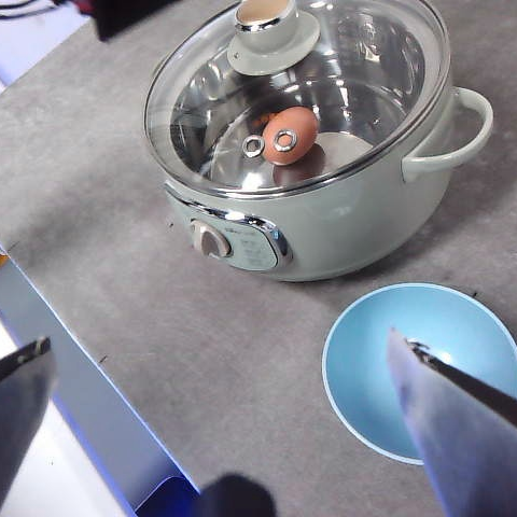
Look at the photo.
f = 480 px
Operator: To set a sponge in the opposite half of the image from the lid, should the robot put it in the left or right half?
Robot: left
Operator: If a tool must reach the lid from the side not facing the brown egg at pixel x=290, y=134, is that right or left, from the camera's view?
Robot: right
